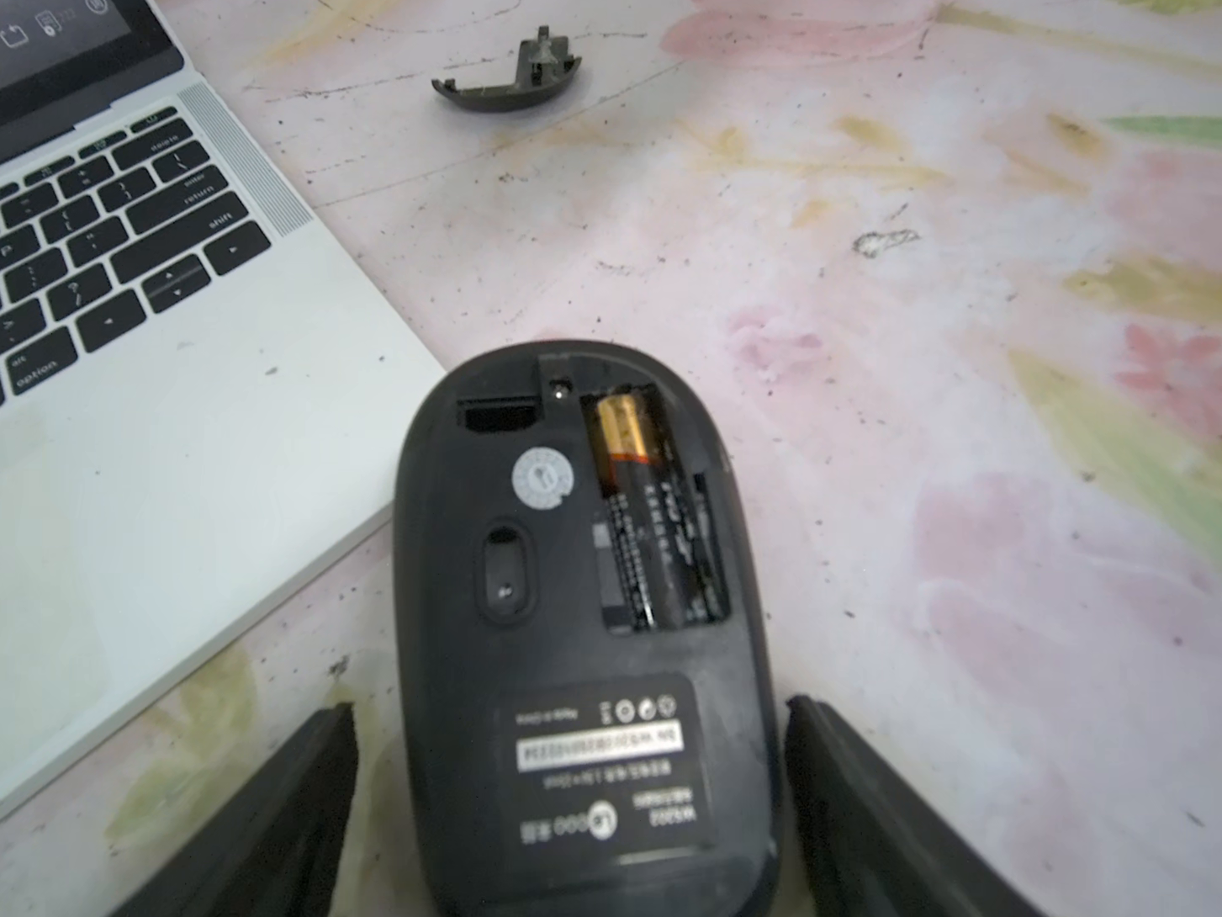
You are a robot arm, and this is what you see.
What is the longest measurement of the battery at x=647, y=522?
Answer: About 3.9 cm.
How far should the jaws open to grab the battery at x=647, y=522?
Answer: Probably around 1.3 cm.
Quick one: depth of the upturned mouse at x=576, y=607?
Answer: Maybe 8.9 cm.
